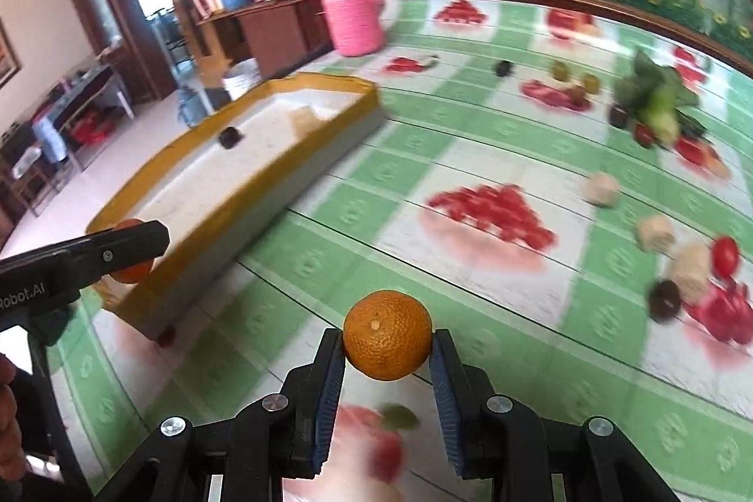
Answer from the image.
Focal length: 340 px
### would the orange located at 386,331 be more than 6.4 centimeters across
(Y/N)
N.

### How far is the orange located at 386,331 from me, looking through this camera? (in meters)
0.106 meters.

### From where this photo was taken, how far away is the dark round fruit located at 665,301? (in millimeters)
150 millimeters.

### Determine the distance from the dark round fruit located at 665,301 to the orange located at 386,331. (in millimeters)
172 millimeters.

